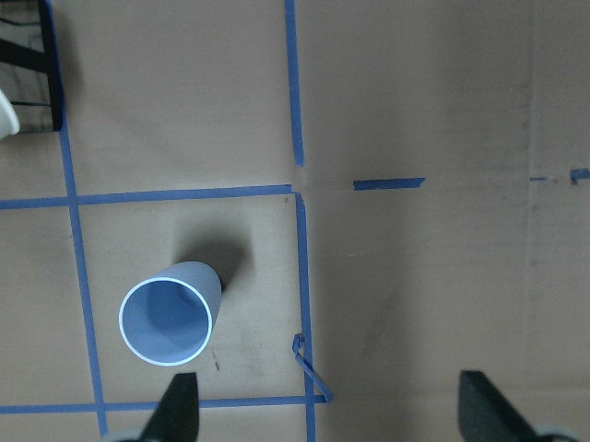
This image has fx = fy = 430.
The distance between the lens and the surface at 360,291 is 45.9 cm.
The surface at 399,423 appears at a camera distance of 48.3 cm.
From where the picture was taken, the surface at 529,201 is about 44.0 cm away.
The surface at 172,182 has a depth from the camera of 44.2 cm.
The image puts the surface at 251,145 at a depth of 43.5 cm.
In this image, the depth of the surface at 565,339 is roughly 46.5 cm.
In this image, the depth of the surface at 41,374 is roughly 47.9 cm.
